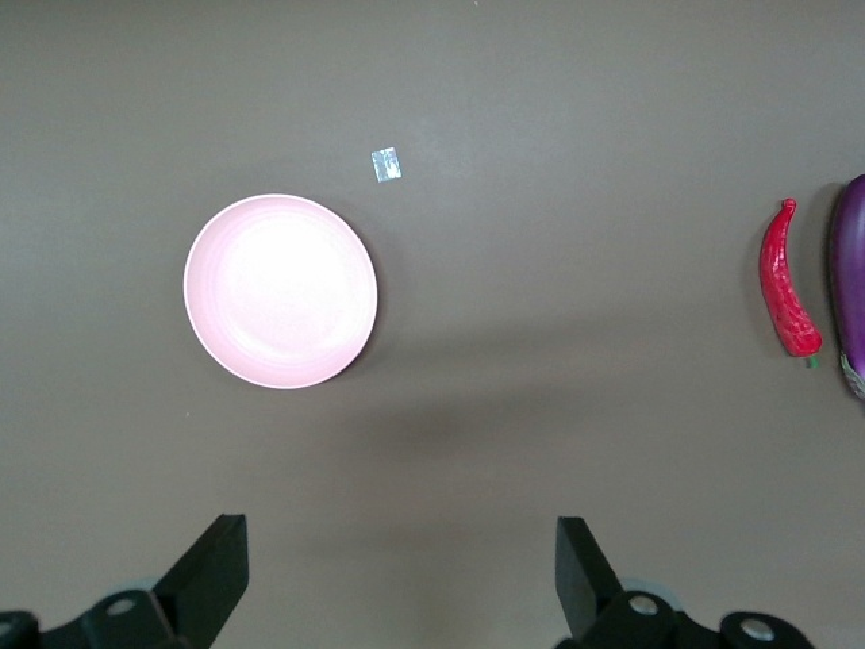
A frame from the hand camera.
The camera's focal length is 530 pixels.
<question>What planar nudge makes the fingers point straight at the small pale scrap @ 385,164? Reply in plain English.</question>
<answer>To line the gripper up with the small pale scrap @ 385,164, it should move 4.2 cm left and 19.7 cm up.</answer>
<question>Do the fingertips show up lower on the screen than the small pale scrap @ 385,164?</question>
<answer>Yes.</answer>
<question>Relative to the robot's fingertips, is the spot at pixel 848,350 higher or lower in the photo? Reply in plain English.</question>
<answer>The spot at pixel 848,350 is higher in the photo.</answer>
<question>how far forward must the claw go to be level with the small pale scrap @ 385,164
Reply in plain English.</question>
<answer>Moving straight along its axis, the tool tip reaches the level of the small pale scrap @ 385,164 after 38.2 cm.</answer>
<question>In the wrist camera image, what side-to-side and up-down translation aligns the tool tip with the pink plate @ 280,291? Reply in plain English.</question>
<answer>Relative to where the gripper currently aims, the pink plate @ 280,291 lies 15.5 cm left and 6.9 cm up.</answer>
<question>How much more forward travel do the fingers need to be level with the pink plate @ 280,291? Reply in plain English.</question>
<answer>To be level with the pink plate @ 280,291, the gripper must still advance 39.3 cm.</answer>
